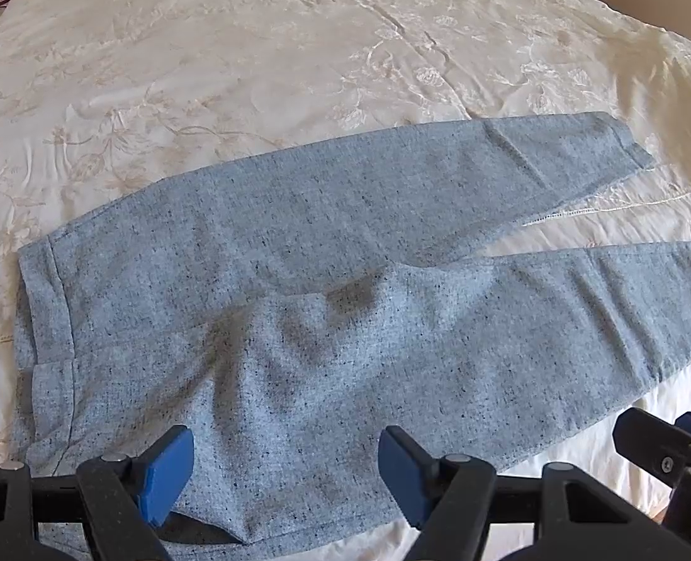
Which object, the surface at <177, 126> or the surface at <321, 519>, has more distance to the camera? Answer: The surface at <177, 126>.
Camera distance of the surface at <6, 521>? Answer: Approximately 5.5 cm.
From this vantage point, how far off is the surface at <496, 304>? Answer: Approximately 40.3 cm.
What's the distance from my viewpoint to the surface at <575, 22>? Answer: Approximately 88.2 cm.
